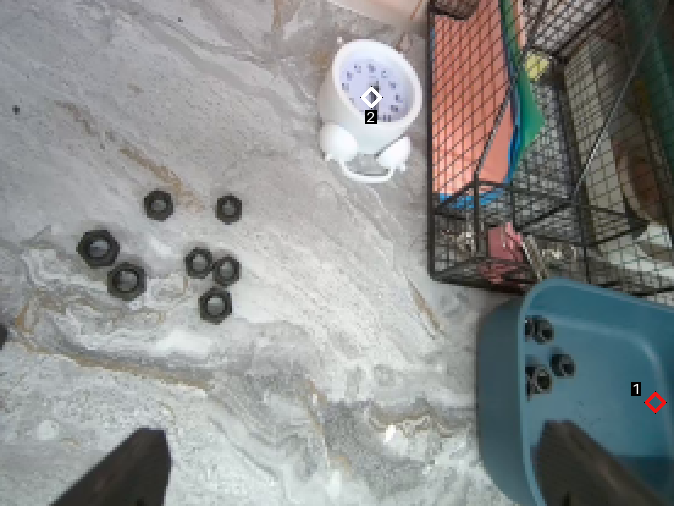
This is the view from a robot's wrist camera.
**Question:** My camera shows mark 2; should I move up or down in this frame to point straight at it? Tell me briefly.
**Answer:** Up, in its own frame.

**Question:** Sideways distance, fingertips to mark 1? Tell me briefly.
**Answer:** Approximately 29.0 cm right.

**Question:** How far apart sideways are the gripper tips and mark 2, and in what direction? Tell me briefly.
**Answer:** About 1.5 cm right.

